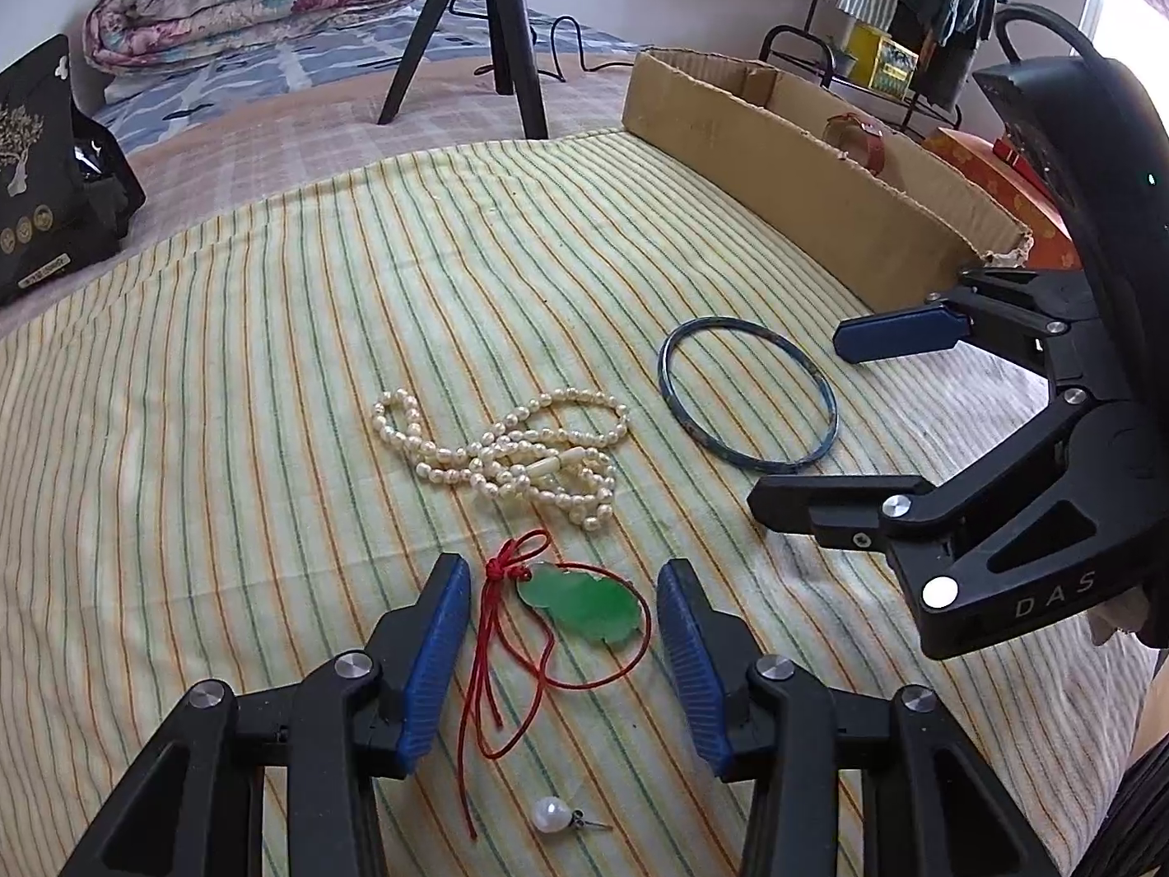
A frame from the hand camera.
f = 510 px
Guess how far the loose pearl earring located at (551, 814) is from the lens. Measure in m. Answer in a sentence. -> Relative to the camera, the loose pearl earring located at (551, 814) sits at a depth of 0.088 metres.
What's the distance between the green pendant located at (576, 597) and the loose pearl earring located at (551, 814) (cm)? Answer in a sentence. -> The Euclidean distance from the green pendant located at (576, 597) to the loose pearl earring located at (551, 814) measures 5.4 centimetres.
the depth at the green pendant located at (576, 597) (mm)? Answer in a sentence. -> Relative to the camera, the green pendant located at (576, 597) sits at a depth of 121 millimetres.
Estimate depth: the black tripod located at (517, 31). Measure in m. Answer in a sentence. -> From the lens, the black tripod located at (517, 31) is about 0.243 metres away.
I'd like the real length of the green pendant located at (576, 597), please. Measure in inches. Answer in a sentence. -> The longest visible dimension of the green pendant located at (576, 597) is 1.3 inches.
